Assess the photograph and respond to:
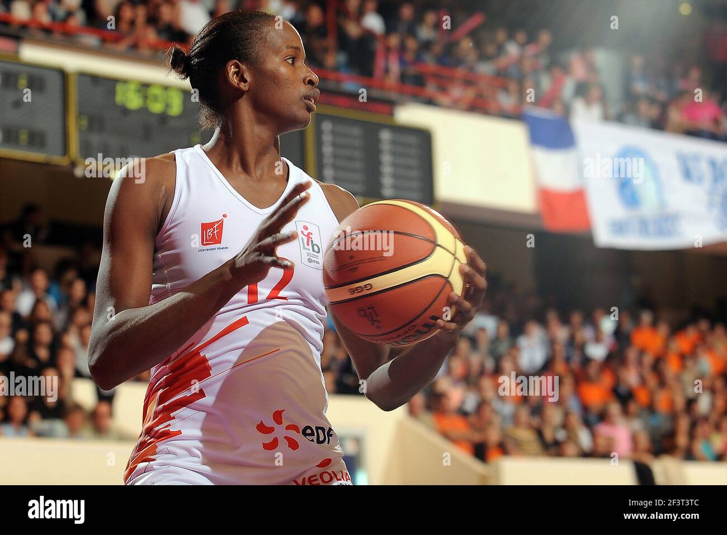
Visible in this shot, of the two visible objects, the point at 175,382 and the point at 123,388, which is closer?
the point at 175,382

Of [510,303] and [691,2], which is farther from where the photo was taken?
[691,2]

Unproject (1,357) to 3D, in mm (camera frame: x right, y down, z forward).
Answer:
(-2234, 558, 5754)

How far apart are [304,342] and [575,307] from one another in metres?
10.6

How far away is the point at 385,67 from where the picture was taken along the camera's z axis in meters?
9.76

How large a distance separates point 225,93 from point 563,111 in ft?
30.7

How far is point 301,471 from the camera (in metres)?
1.76

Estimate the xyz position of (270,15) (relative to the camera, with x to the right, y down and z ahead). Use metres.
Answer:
(-0.20, -0.55, 2.04)

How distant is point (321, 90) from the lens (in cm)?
788

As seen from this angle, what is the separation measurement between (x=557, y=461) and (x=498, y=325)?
319cm

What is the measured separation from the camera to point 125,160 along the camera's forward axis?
6.32m

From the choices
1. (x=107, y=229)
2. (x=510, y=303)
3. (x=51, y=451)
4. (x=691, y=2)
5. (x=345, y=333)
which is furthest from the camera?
(x=691, y=2)

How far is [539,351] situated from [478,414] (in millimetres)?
1991

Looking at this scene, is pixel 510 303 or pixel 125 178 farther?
pixel 510 303

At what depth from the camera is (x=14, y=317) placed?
19.8 feet

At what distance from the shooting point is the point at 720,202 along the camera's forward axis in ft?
33.7

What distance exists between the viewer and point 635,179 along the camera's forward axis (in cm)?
979

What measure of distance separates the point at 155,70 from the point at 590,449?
4.90 metres

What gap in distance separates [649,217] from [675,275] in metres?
4.20

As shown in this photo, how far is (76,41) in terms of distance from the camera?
22.7ft

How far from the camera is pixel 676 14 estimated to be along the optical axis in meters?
13.2

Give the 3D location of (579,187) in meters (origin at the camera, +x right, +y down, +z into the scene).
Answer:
(2.24, -0.83, 9.66)

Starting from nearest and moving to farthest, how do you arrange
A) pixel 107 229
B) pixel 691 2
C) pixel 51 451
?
pixel 107 229 < pixel 51 451 < pixel 691 2
